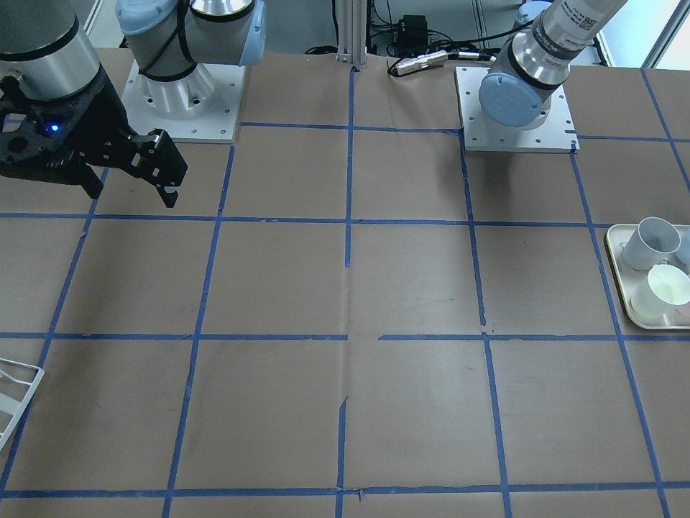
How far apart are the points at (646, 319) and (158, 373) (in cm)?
83.7
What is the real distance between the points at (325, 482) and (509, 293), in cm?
44.5
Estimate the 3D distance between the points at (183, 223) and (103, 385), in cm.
31.8
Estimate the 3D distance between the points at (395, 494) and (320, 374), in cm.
21.7
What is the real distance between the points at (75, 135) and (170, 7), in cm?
55.8
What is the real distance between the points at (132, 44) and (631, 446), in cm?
111.7
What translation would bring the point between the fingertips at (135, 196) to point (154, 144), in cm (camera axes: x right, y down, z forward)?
6.6, -3.9, -9.3
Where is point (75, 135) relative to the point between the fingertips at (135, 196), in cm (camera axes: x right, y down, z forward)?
1.1, -3.8, -13.3
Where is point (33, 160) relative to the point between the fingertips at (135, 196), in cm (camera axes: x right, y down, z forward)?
0.8, -0.5, -18.2
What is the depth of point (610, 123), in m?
1.144
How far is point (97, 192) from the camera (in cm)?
59.0
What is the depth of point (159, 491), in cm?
72.0
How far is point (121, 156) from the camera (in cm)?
51.4
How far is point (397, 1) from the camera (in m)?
2.382
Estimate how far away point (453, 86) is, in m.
1.160
